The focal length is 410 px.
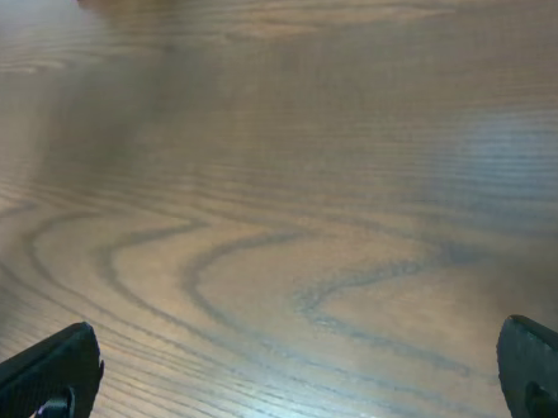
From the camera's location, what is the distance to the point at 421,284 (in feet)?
0.77

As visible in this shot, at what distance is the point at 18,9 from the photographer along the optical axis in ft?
2.09

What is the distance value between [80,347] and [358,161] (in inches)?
8.72

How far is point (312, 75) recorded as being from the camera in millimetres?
326

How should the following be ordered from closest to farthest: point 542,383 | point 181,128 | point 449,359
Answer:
point 542,383 → point 449,359 → point 181,128

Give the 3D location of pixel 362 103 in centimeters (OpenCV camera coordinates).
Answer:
(6.1, -7.7, 29.6)

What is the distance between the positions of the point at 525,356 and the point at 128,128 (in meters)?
0.39

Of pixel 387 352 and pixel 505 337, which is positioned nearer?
pixel 505 337

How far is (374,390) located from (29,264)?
0.34 meters

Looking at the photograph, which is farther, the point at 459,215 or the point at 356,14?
the point at 356,14

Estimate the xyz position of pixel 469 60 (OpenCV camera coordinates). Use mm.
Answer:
(129, -100, 271)

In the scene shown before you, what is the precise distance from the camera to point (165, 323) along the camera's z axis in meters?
0.30

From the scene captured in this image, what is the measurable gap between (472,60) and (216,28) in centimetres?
24.6

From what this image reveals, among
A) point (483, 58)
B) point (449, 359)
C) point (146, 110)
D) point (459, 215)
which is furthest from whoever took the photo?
point (146, 110)

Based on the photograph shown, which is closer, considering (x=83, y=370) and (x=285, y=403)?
(x=83, y=370)

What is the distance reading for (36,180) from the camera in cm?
44.0

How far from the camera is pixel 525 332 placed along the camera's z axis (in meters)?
0.08

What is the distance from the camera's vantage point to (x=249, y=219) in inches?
11.90

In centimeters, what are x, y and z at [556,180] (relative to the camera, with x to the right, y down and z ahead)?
(15.3, -1.6, 22.1)

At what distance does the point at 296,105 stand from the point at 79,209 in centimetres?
22.9

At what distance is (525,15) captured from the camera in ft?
0.87

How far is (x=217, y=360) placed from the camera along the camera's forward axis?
0.893 feet

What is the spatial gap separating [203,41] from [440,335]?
1.111 feet
